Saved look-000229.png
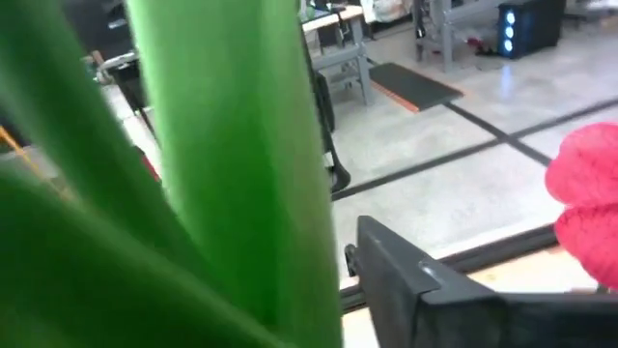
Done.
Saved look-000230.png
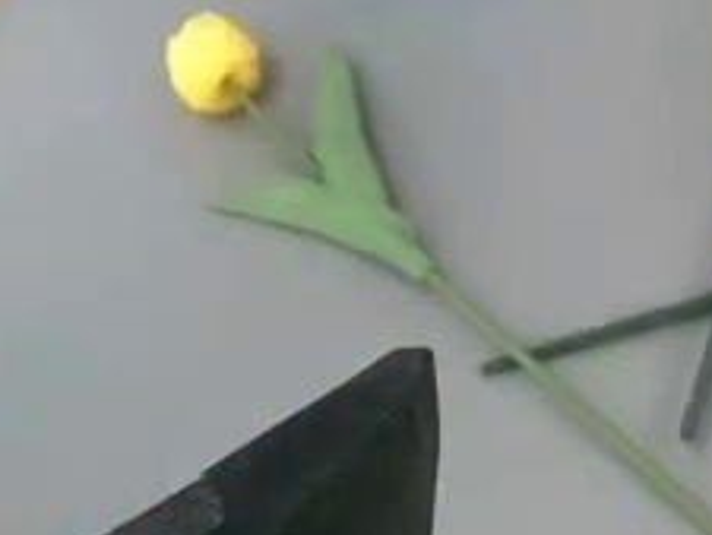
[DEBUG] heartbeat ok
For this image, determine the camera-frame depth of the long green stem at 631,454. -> 0.28 meters
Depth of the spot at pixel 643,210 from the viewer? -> 0.32 meters
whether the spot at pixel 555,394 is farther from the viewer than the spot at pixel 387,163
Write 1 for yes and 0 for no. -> 0
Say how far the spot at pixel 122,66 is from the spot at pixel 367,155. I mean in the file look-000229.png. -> 2.03 meters
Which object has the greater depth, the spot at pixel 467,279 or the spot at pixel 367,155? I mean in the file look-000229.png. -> The spot at pixel 367,155
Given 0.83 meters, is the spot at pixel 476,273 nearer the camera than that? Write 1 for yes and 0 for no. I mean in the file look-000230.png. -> 1
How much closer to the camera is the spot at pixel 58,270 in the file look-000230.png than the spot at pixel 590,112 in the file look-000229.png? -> 1.59 meters
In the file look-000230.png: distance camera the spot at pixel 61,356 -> 0.39 meters
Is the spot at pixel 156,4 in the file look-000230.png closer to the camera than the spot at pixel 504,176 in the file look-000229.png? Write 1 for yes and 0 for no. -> 1
